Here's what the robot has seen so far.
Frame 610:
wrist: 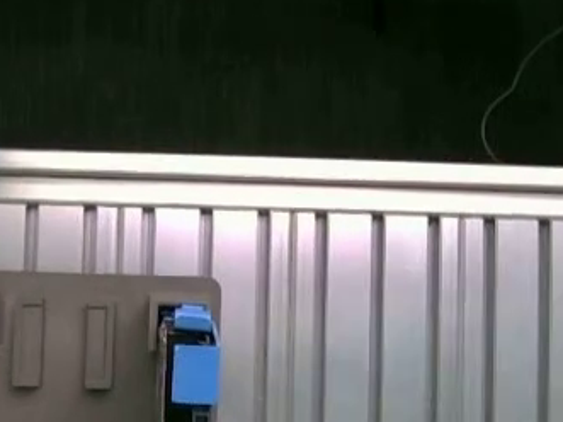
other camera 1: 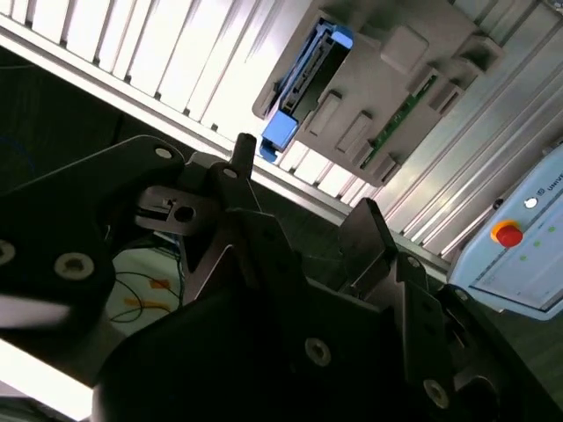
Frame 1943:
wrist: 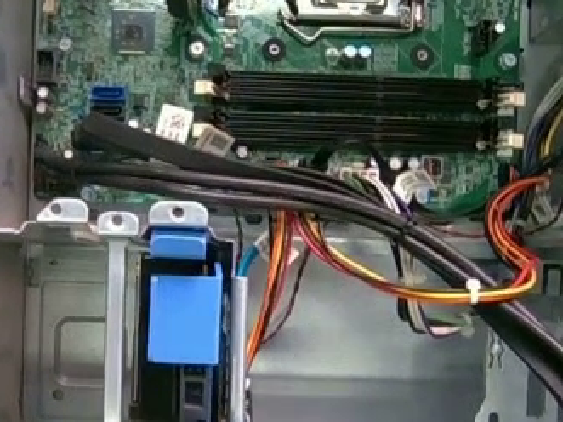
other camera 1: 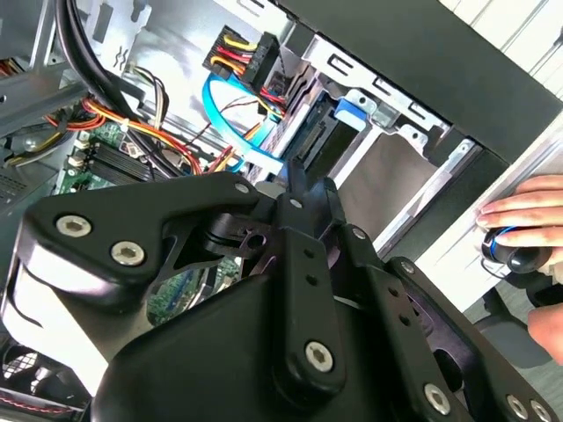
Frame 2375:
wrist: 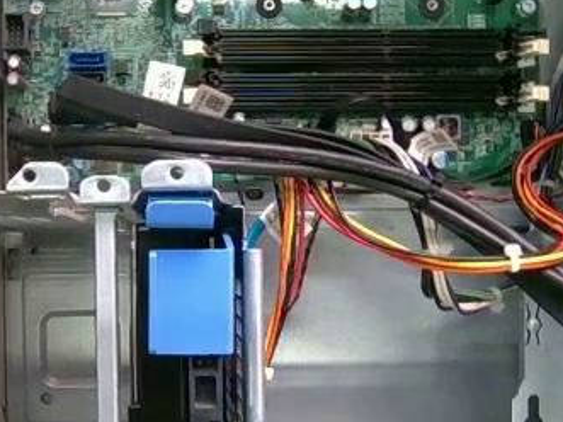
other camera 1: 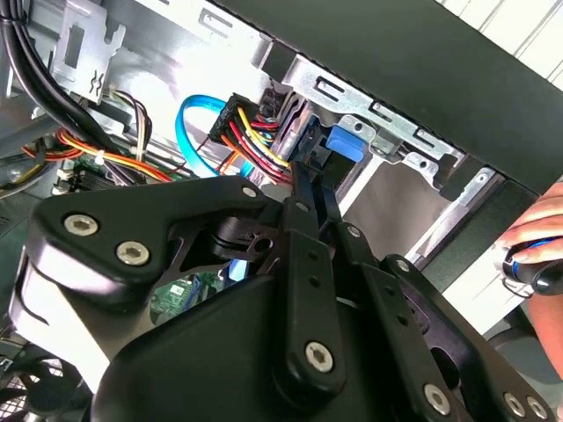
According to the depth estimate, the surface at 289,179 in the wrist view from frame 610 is 48 cm from the camera.
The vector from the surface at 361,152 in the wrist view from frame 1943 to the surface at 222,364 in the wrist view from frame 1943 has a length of 17 cm.
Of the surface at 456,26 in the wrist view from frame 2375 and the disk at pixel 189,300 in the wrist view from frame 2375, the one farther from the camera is the surface at 456,26 in the wrist view from frame 2375.
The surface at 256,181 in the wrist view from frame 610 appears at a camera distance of 47 cm.
